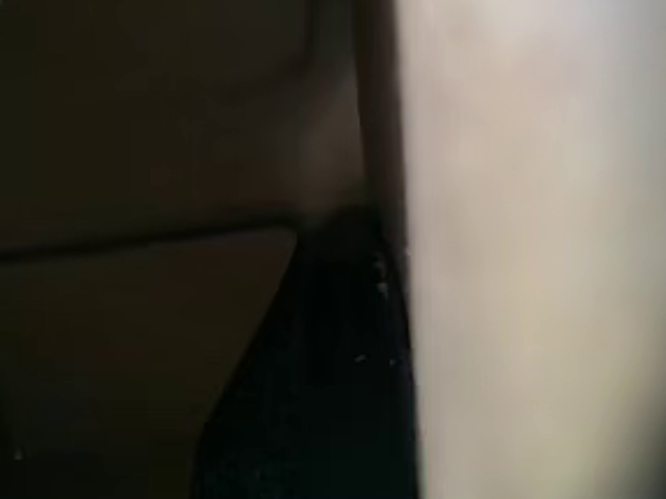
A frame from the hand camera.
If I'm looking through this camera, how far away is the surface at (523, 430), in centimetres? 11.1
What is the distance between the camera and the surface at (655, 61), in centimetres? 11.6
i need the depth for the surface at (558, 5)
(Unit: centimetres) 10.5
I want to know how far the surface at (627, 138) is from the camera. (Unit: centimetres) 11.6
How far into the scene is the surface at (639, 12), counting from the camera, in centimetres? 11.2
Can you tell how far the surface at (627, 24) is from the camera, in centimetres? 11.1
